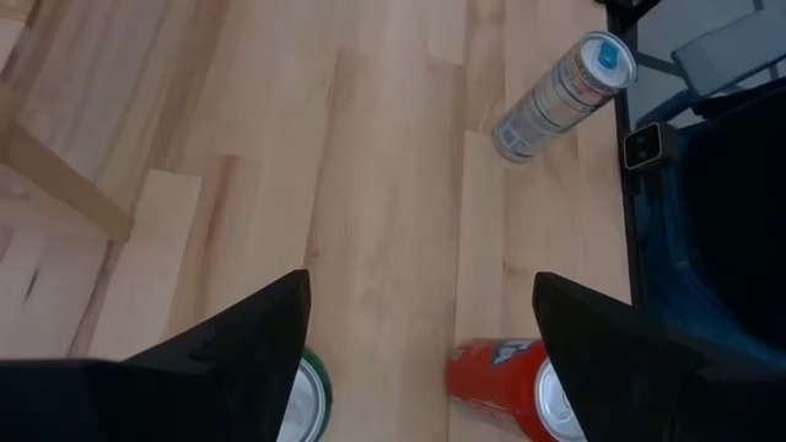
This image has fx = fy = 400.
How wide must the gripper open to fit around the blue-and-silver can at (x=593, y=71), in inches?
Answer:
1.9 in
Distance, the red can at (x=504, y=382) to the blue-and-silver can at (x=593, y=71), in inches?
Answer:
9.2 in
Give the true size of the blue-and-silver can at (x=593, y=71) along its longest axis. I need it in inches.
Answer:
5.4 in
